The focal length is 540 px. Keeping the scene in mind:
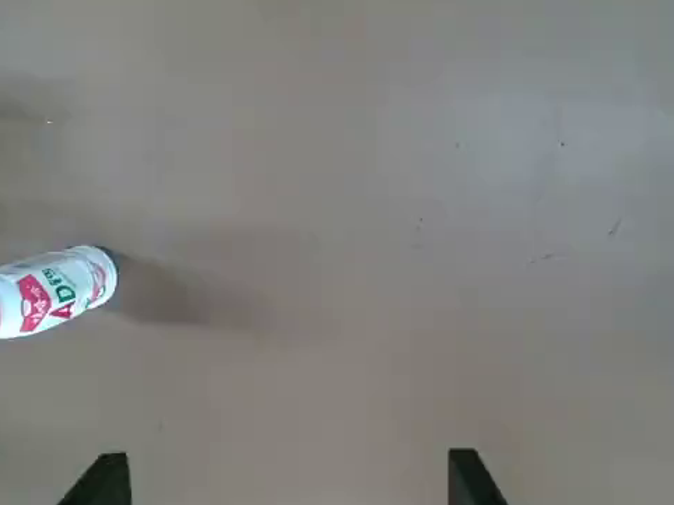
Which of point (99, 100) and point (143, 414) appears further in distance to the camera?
point (143, 414)

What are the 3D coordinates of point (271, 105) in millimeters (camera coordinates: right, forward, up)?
(-65, 539, 145)

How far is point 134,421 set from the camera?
0.588m

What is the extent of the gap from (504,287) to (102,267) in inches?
15.93

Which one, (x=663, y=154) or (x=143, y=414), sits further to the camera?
(x=143, y=414)

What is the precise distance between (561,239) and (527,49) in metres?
0.188

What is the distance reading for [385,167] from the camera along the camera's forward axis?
0.544m

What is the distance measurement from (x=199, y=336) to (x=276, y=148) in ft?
0.700

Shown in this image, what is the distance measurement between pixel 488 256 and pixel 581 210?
10.1 centimetres

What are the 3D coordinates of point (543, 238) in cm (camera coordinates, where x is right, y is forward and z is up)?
(20.7, 54.8, 1.4)

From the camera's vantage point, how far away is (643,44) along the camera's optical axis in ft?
1.710

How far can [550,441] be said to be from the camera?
576 mm

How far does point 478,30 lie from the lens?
524 mm

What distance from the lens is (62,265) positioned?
477 mm

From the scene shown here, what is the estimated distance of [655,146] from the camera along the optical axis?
20.99 inches

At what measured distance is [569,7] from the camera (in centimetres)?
51.9

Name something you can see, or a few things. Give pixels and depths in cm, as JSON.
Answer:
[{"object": "bottle", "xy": [25, 297], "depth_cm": 41.5}]
